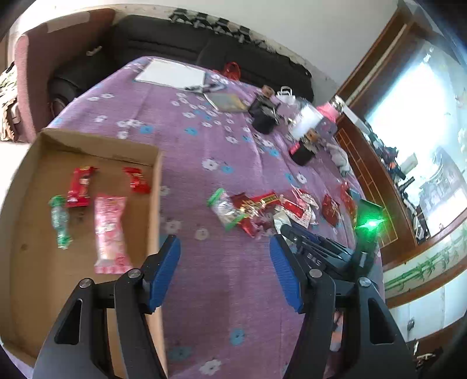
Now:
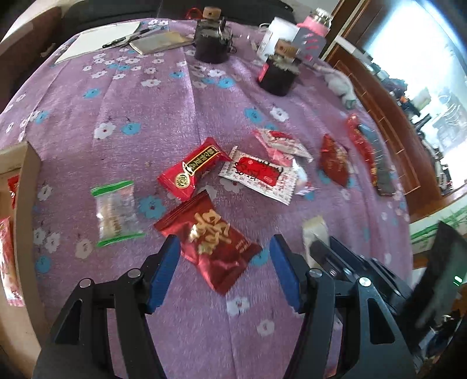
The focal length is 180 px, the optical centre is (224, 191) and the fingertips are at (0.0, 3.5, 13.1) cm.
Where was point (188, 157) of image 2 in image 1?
[261, 196]
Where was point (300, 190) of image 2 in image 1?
[312, 223]
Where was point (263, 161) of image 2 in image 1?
[296, 205]
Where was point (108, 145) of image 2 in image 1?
[215, 175]
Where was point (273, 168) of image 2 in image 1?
[301, 209]
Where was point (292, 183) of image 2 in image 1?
[309, 218]
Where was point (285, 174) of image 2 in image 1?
[306, 213]
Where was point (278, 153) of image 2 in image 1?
[302, 202]
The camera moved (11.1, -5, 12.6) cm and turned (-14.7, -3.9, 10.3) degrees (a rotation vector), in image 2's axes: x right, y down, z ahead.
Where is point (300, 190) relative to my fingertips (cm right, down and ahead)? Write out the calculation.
In image 1: (312, 223)
Lens distortion: too large to triangulate
Depth ≈ 17.5 cm
Right of the camera ≈ 7.8 cm
Down from the camera ≈ 0.0 cm
From the fingertips = (right, down, depth) - fingertips = (7.8, 0.0, 17.5) - (0.0, 3.5, 13.1) = (7.8, -3.5, 4.4) cm
Is that point where the fingertips would close? no
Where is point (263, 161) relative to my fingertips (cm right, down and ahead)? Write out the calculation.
In image 1: (296, 205)
Lens distortion: too large to triangulate
Depth ≈ 17.3 cm
Right of the camera = (x - centre x) * depth / focal length = (263 - 224) * 17.3 / 180 = 3.7 cm
Down from the camera = (y - centre y) * depth / focal length = (161 - 191) * 17.3 / 180 = -2.9 cm
From the fingertips = (right, down, depth) - fingertips = (3.7, -2.9, 17.3) - (0.0, 3.5, 13.1) = (3.7, -6.4, 4.2) cm
Is that point where the fingertips would close? no
